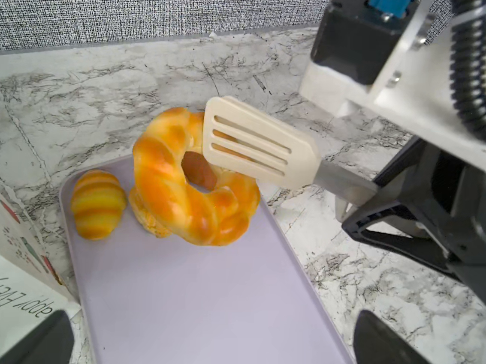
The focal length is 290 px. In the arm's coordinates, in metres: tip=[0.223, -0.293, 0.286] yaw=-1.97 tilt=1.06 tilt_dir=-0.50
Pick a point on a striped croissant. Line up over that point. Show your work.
Striped croissant: pixel (96, 203)
Going straight down, the gripper lands at: (165, 354)
Offset right in the picture ≈ -0.097 m
Offset up in the picture ≈ 0.147 m
Picture right, in the arm's axes = (cos(yaw), sin(yaw)) = (cos(-1.97), sin(-1.97)) = (-0.389, -0.921)
Picture up, in the arm's axes = (-sin(yaw), cos(yaw)) = (0.921, -0.389)
Move = offset right × picture right + offset up × picture up = -0.097 × (-0.389, -0.921) + 0.147 × (0.921, -0.389) = (0.173, 0.032) m
New position = tip + move = (0.223, -0.293) + (0.173, 0.032) = (0.396, -0.261) m
Length of the move = √(0.173² + 0.032²) = 0.176 m
Already lined up (within 0.02 m)? 0.176 ≥ 0.02, so no
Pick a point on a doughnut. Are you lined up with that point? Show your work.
Doughnut: pixel (173, 188)
Going straight down, the gripper lands at: (165, 354)
Offset right in the picture ≈ -0.011 m (measured in the arm's xy plane; from this camera angle, the point appears right of the landing spot)
Offset up in the picture ≈ 0.082 m
Picture right, in the arm's axes = (cos(yaw), sin(yaw)) = (cos(-1.97), sin(-1.97)) = (-0.389, -0.921)
Picture up, in the arm's axes = (-sin(yaw), cos(yaw)) = (0.921, -0.389)
Move = offset right × picture right + offset up × picture up = -0.011 × (-0.389, -0.921) + 0.082 × (0.921, -0.389) = (0.080, -0.022) m
New position = tip + move = (0.223, -0.293) + (0.080, -0.022) = (0.303, -0.315) m
Length of the move = √(0.080² + (-0.022)²) = 0.083 m
Lined up (within 0.02 m)? 0.083 ≥ 0.02, so no
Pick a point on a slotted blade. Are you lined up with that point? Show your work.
Slotted blade: pixel (257, 148)
Going straight down, the gripper lands at: (165, 354)
Offset right in the picture ≈ 0.049 m
Offset up in the picture ≈ 0.114 m
Picture right, in the arm's axes = (cos(yaw), sin(yaw)) = (cos(-1.97), sin(-1.97)) = (-0.389, -0.921)
Picture up, in the arm's axes = (-sin(yaw), cos(yaw)) = (0.921, -0.389)
Move = offset right × picture right + offset up × picture up = 0.049 × (-0.389, -0.921) + 0.114 × (0.921, -0.389) = (0.086, -0.089) m
New position = tip + move = (0.223, -0.293) + (0.086, -0.089) = (0.309, -0.382) m
Length of the move = √(0.086² + (-0.089)²) = 0.124 m
Lined up (within 0.02 m)? 0.124 ≥ 0.02, so no
